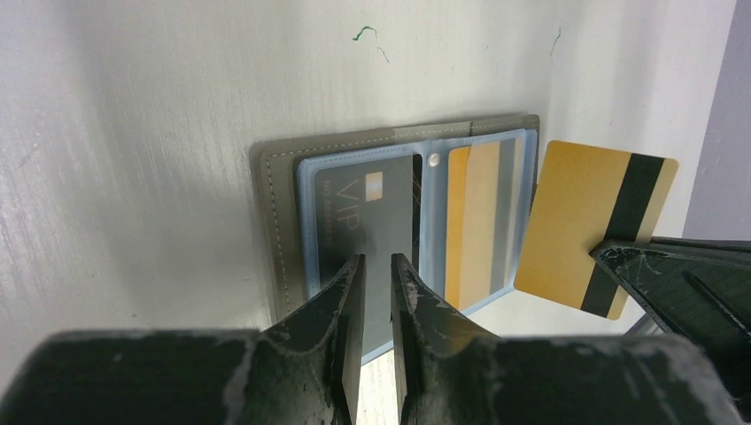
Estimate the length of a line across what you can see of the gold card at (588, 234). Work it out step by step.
Physical span ≈ 8.1 cm
Opposite edges: (568, 305), (614, 150)
Span in pixels = sqrt((614 - 568)^2 + (305 - 150)^2) = 162 px
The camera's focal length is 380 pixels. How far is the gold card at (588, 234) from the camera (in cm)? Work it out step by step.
Depth = focal length * physical span / span in pixels = 380 * 8.1 / 162 = 19.0 cm
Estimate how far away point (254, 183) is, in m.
0.125
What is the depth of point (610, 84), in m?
0.271
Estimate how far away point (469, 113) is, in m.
0.184
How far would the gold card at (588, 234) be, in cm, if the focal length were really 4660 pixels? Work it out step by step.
Depth = focal length * physical span / span in pixels = 4660 * 8.1 / 162 = 233.0 cm
